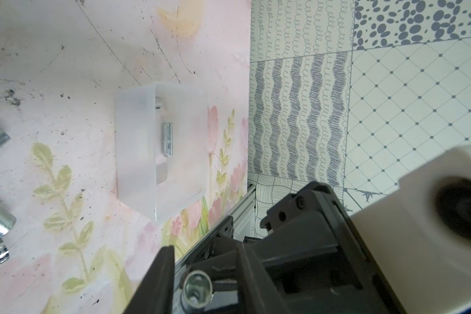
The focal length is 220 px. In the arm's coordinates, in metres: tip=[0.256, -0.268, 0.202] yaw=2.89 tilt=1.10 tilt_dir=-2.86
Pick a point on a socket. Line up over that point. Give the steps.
Socket: pixel (197, 288)
Spot straight below the gripper: (21, 197)
Error right in the picture ≈ -0.004 m
Error up in the picture ≈ -0.011 m
Picture right, in the arm's axes = (cos(yaw), sin(yaw)) = (cos(2.89), sin(2.89)) = (-0.969, 0.249)
Picture up, in the arm's axes = (-sin(yaw), cos(yaw)) = (-0.249, -0.969)
Move = error right · picture right + error up · picture up = -0.004 · (-0.969, 0.249) + (-0.011) · (-0.249, -0.969) = (0.007, 0.010) m
Target = tip + move = (0.256, -0.268) + (0.007, 0.010) = (0.263, -0.258) m
Length of the move = √(0.007² + 0.010²) = 0.012 m
Already lined up (within 0.02 m)? 0.012 < 0.02, so yes
